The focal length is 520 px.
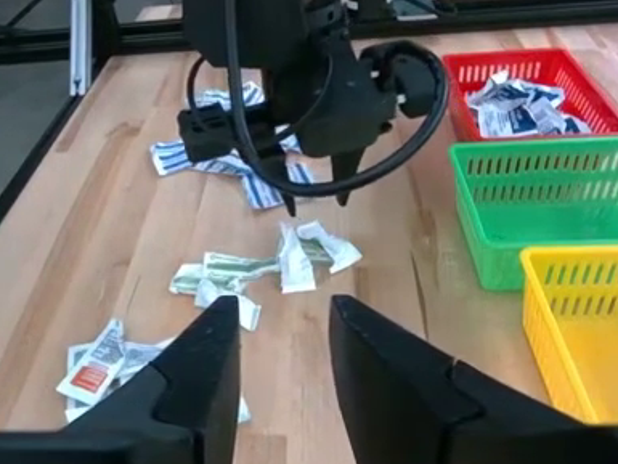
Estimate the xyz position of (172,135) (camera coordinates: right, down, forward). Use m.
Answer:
(-0.147, -0.104, 0.550)

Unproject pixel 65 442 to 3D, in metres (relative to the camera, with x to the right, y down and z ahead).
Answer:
(-0.016, 0.014, 0.033)

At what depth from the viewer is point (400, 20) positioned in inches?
27.28

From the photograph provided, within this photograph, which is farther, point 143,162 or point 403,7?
point 403,7

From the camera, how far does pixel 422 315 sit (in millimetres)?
366

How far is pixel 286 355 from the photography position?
344mm

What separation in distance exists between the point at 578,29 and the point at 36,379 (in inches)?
28.20

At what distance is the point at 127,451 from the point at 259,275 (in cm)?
36.3

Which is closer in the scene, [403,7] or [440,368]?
[440,368]

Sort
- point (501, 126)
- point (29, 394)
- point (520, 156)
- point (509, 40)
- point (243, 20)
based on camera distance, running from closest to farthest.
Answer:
1. point (243, 20)
2. point (29, 394)
3. point (520, 156)
4. point (501, 126)
5. point (509, 40)

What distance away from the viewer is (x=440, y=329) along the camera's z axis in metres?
0.357

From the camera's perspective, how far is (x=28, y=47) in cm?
71.6

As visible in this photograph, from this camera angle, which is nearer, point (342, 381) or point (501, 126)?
point (342, 381)

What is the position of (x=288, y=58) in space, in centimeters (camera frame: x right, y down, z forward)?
(-1.3, -10.4, 31.5)

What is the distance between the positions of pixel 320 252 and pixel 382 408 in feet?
1.099

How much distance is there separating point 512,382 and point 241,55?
246mm

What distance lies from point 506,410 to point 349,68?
0.274 meters

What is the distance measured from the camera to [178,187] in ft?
1.580

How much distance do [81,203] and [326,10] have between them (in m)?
0.290

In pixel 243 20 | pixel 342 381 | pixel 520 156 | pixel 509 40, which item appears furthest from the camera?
pixel 509 40

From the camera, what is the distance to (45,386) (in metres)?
0.327

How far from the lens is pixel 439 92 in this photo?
33.6 centimetres

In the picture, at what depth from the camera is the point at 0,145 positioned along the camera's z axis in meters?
2.156
